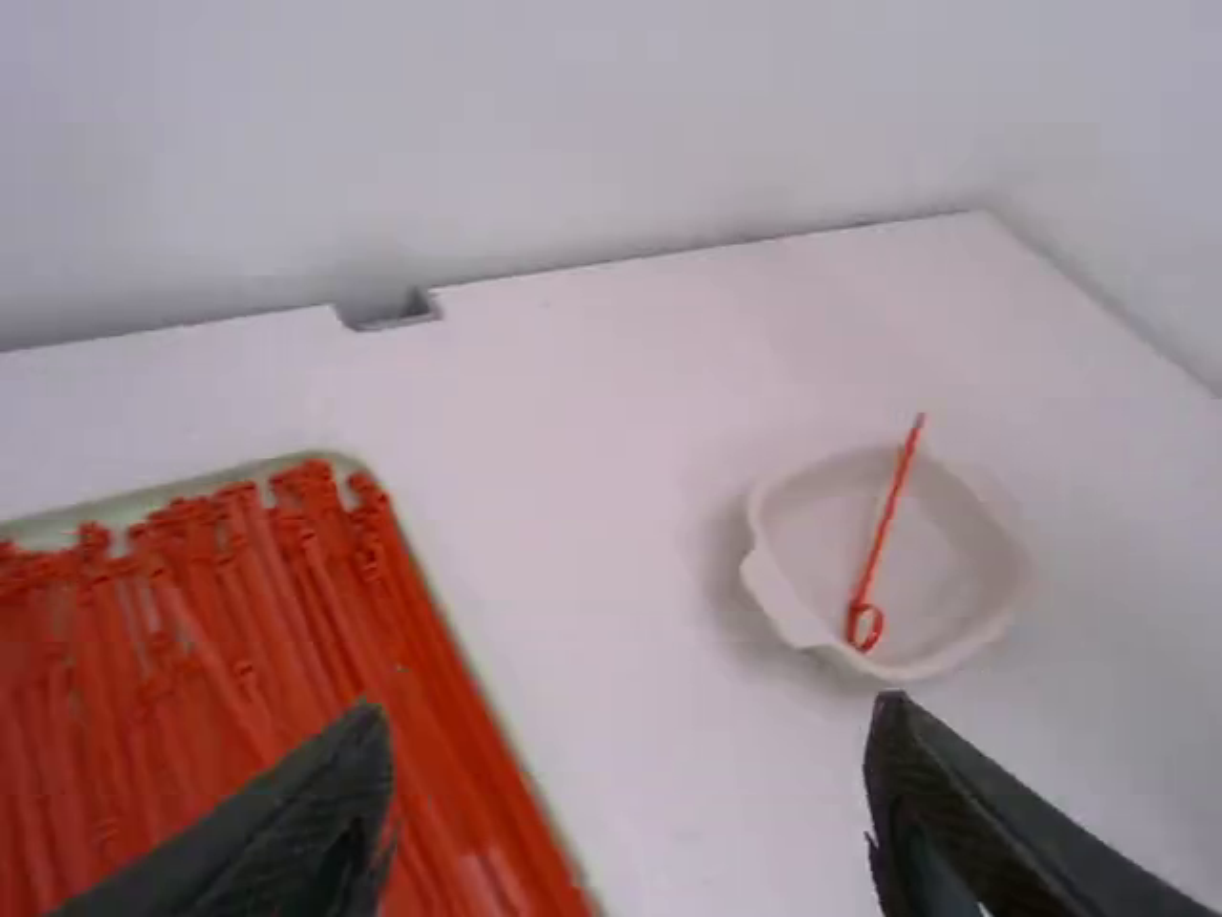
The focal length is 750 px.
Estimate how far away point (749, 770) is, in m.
0.367
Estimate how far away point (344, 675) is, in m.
0.328
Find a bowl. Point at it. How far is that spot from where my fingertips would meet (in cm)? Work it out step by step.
Where the fingertips would meet: at (631, 736), depth: about 9.5 cm
Bowl: at (781, 591), depth: about 39.4 cm
Ahead = object depth - fingertip depth = 39.4 - 9.5 = 29.9 cm
Right of the fingertips: about 8.1 cm
Down from the fingertips: about 3.2 cm
Total distance = sqrt(ahead^2 + right^2 + down^2) = sqrt(29.9^2 + 8.1^2 + 3.2^2) = 31.1 cm
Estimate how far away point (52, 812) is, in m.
0.268
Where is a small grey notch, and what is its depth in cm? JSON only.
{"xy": [392, 312], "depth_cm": 53.9}
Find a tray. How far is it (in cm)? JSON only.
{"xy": [432, 575], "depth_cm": 38.3}
